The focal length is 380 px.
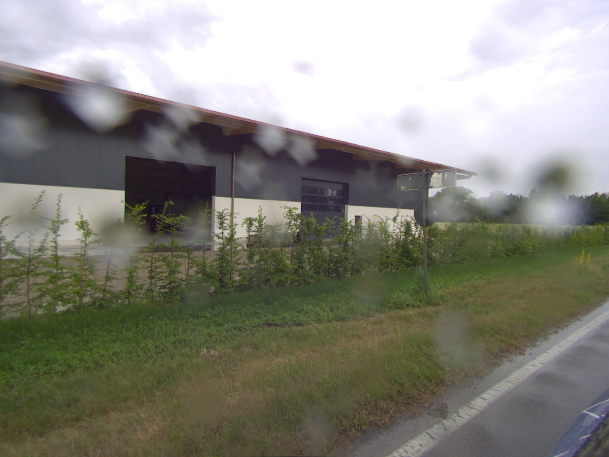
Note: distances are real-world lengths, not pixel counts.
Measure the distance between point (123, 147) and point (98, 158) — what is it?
1.54m

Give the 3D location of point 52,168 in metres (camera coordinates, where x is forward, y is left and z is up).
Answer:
(19.22, 13.15, 3.01)

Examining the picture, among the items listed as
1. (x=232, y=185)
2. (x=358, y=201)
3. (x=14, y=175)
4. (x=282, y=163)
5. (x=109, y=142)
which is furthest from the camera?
(x=358, y=201)

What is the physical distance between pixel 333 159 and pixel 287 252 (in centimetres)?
2567

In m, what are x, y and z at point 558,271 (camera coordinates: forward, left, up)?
(12.86, -8.43, -1.38)

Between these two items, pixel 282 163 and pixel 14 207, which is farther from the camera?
pixel 282 163

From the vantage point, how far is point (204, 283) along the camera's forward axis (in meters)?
7.18

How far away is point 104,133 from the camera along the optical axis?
20852mm

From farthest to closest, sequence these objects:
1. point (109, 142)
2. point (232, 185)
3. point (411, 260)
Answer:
point (232, 185), point (109, 142), point (411, 260)

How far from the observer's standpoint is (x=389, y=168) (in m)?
39.4

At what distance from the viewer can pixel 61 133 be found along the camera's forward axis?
19449 millimetres

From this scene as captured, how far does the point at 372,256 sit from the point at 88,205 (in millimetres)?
16854

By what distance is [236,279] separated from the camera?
8165mm

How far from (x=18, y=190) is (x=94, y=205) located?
353 cm

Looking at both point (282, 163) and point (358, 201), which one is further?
point (358, 201)

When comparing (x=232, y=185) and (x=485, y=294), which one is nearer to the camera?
(x=485, y=294)

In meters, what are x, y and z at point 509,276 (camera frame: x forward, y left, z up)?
(12.03, -6.37, -1.45)

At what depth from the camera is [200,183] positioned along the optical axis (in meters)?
48.5

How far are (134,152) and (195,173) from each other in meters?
26.5

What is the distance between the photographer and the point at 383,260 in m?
11.5

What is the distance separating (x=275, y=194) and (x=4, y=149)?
16873 millimetres

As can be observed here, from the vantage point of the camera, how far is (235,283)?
804 cm

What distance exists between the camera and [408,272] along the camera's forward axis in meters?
11.7
